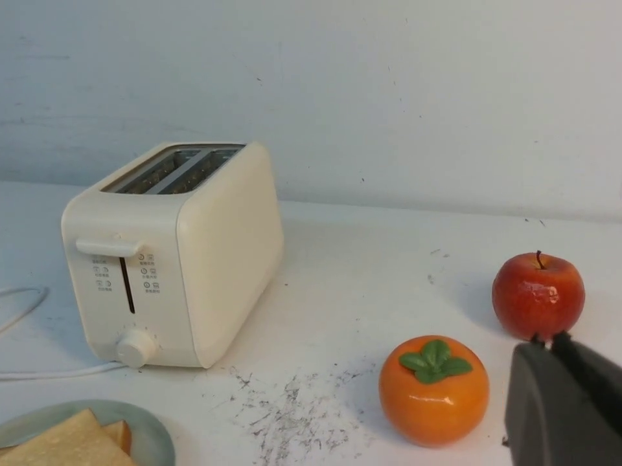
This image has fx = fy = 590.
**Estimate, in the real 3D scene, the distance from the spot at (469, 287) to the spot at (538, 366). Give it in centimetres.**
56.7

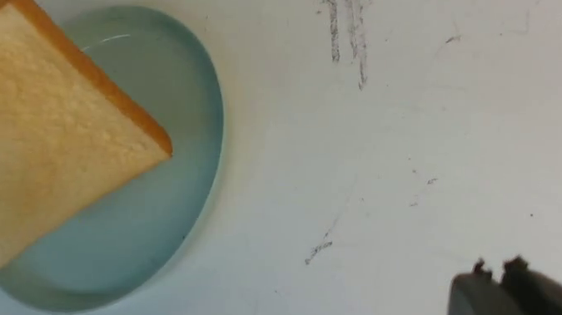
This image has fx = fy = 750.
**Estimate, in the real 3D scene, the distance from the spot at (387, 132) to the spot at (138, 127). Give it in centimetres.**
12.2

